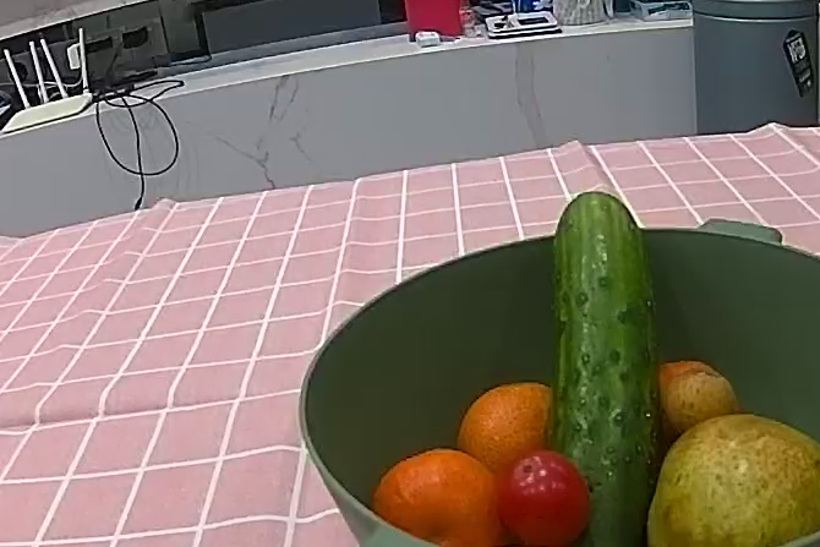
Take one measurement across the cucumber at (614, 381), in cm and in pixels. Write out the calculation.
Real span ~ 3.5 cm
Opposite edges: (553, 381), (659, 381)
Apparent span = 659 - 553 = 106 px
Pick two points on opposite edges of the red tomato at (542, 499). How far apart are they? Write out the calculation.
Real span ~ 2.6 cm
Opposite edges: (497, 499), (589, 499)
Apparent span = 589 - 497 = 92 px
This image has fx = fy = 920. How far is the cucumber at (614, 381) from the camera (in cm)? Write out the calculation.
Distance = focal length * real span / apparent span = 920 * 3.5 / 106 = 30.4 cm
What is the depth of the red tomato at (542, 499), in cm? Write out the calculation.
Distance = focal length * real span / apparent span = 920 * 2.6 / 92 = 26.0 cm
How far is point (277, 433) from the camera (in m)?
0.401
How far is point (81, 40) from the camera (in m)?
1.765
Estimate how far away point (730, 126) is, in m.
1.660
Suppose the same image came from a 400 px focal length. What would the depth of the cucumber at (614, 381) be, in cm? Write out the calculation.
Distance = focal length * real span / apparent span = 400 * 3.5 / 106 = 13.2 cm
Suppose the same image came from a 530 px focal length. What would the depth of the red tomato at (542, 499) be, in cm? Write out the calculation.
Distance = focal length * real span / apparent span = 530 * 2.6 / 92 = 15.0 cm
